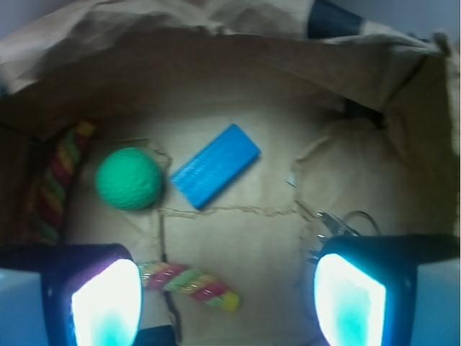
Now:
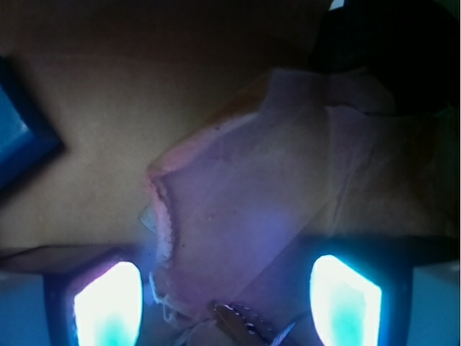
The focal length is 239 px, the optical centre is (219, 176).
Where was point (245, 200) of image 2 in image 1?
[326, 170]
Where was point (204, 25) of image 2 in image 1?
[301, 109]
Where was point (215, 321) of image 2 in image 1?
[319, 219]
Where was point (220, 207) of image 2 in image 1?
[316, 173]
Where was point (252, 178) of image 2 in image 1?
[327, 161]
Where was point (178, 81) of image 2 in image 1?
[294, 130]
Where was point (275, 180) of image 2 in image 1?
[337, 161]
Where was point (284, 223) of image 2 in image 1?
[343, 178]
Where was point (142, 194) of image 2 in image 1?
[287, 171]
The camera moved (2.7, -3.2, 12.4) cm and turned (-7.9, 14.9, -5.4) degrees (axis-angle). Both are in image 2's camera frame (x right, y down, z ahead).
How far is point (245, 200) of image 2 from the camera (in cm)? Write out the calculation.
Match in image 1: (326, 170)
Lens distortion: small
Without the rotation = (326, 170) rotated by (7.9, -14.9, 5.4) degrees = (260, 145)
Disparity in y = 145 − 200 = -55 px
Pixels from centre = 145 − 176 = -31 px
Depth = (focal length × move down − pixels from centre × move ahead) ÷ disparity = (239 × (-3.2) − (-31) × 12.4) ÷ (-55) = (-764.8 − (-384.4)) ÷ (-55) = -380.4 ÷ (-55) = 6.9 cm
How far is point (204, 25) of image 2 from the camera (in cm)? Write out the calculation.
Match in image 1: (301, 109)
Lens distortion: too large to triangulate
Depth ≈ 6.8 cm
